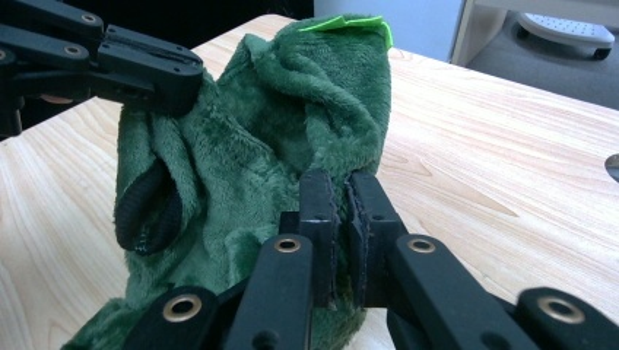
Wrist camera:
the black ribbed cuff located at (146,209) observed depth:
0.14 m.
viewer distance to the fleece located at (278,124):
0.14 m.
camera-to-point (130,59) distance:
0.13 m.
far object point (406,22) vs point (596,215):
Point (406,22).
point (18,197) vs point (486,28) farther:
Point (486,28).
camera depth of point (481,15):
1.26 m.
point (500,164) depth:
0.28 m.
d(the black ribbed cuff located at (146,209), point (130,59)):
0.06 m.
